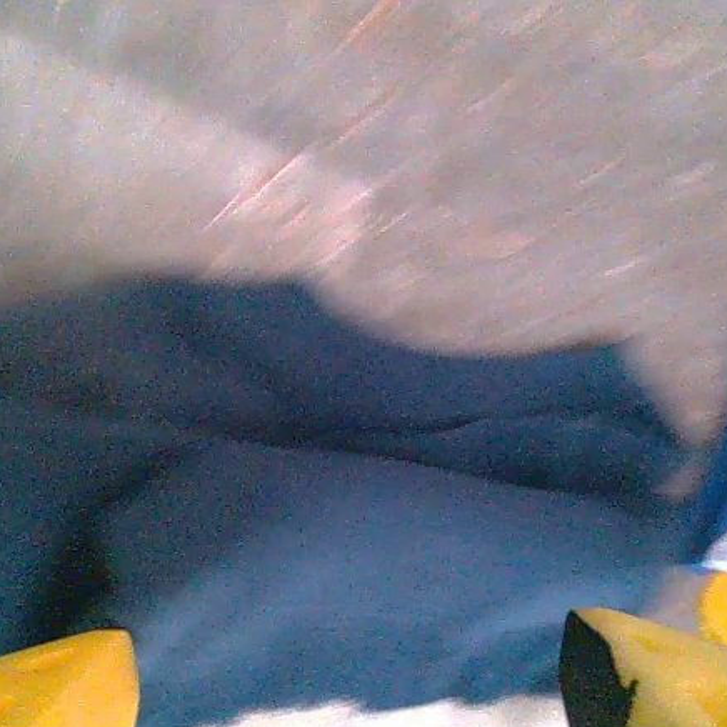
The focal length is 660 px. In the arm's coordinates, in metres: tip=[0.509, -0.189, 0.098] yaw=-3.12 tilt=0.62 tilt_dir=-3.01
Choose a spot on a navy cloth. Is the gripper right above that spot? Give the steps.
Navy cloth: at (317, 512)
Where the gripper would land: (189, 486)
Error right in the picture ≈ 0.026 m
Error up in the picture ≈ -0.011 m
Picture right, in the arm's axes = (cos(yaw), sin(yaw)) = (cos(-3.12), sin(-3.12)) = (-1.000, -0.022)
Picture up, in the arm's axes = (-sin(yaw), cos(yaw)) = (0.022, -1.000)
Move = error right · picture right + error up · picture up = 0.026 · (-1.000, -0.022) + (-0.011) · (0.022, -1.000) = (-0.026, 0.010) m
New position = tip + move = (0.509, -0.189) + (-0.026, 0.010) = (0.483, -0.179) m
Length of the move = √((-0.026)² + 0.010²) = 0.028 m
Lined up (within 0.02 m)? 0.028 ≥ 0.02, so no
